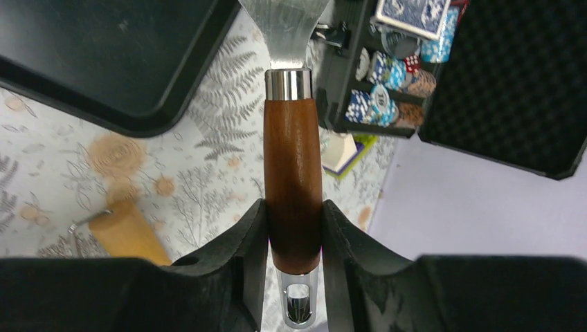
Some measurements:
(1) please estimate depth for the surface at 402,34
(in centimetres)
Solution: Approximately 36.9cm.
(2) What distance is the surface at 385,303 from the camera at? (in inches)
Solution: That's 1.8in.
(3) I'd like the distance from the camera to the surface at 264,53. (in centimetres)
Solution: 33.1cm from the camera.
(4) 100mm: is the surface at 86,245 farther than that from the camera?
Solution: yes
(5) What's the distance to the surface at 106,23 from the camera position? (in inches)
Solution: It's roughly 9.1in from the lens.
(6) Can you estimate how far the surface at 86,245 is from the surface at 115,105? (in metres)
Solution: Somewhere around 0.135m.
